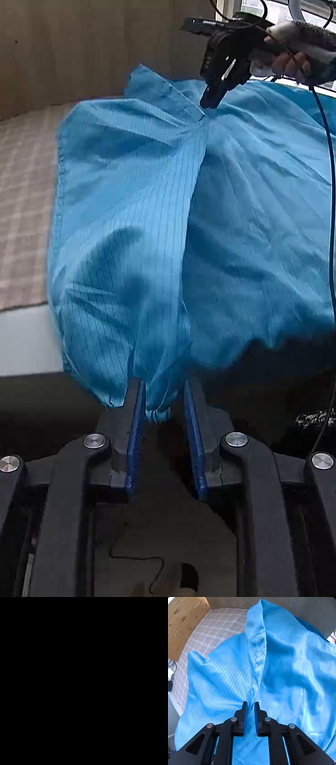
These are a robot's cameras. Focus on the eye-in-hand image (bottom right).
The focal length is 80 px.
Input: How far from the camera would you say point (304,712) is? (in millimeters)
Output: 143 millimeters
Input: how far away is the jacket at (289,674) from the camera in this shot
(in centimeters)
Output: 15.8 centimeters
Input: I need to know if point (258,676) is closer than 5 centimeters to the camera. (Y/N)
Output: N
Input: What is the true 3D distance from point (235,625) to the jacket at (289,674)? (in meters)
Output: 0.227 meters
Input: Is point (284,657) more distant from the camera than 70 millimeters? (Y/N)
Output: Y
